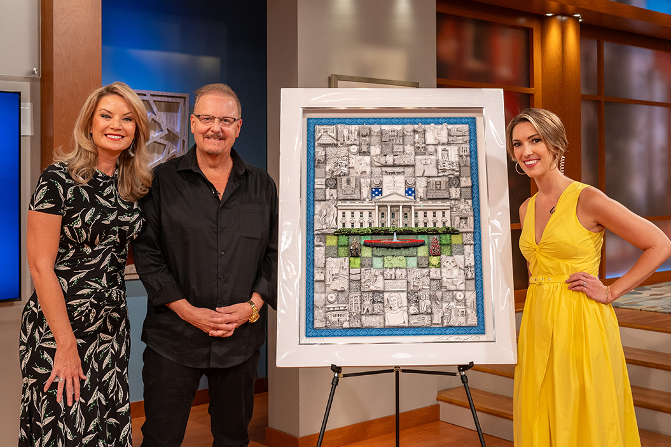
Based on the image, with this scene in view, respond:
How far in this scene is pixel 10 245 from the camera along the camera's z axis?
2.90 meters

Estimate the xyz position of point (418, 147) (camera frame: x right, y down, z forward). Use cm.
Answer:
(28, -26, 223)

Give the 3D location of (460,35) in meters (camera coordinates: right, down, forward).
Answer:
(0.88, -1.32, 4.59)

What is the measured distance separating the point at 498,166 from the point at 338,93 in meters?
0.60

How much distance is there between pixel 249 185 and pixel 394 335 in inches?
29.1

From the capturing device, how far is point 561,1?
15.3 feet

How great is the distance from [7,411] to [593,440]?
2432mm

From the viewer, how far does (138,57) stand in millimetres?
4134

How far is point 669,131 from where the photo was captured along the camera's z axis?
6138 mm

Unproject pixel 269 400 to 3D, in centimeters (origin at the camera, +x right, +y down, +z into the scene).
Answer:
(-37, 100, 373)

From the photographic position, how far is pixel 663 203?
604 centimetres

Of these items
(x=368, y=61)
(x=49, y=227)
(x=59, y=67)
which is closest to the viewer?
(x=49, y=227)

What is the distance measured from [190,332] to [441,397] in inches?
90.9

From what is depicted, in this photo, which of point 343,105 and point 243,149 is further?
point 243,149

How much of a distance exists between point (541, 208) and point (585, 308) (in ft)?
1.26

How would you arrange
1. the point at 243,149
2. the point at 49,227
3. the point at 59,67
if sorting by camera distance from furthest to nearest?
1. the point at 243,149
2. the point at 59,67
3. the point at 49,227

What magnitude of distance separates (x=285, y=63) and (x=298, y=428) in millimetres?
1982

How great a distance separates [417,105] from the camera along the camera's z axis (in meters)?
2.23

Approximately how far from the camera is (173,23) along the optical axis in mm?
4280

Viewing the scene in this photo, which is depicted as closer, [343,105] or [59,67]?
[343,105]

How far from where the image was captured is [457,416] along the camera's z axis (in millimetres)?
4016

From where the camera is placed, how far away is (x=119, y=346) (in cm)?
220

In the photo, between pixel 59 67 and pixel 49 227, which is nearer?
pixel 49 227
